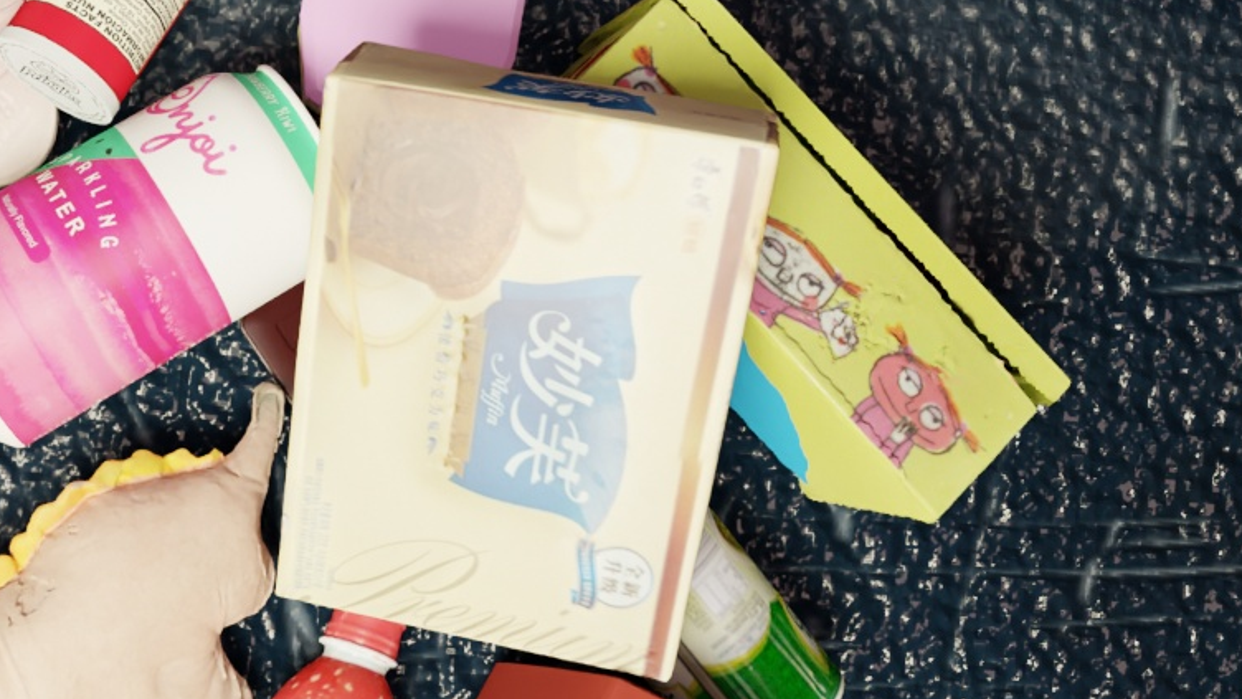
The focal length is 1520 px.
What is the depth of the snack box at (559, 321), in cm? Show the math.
Endpoints: (560, 78), (451, 635)
Real span ≈ 20.6 cm
Span in pixels = √((560 − 451)² + (635 − 78)²) = 568 px
Depth = focal length × real span ÷ span in pixels = 1520 × 20.6 ÷ 568 = 55.1 cm
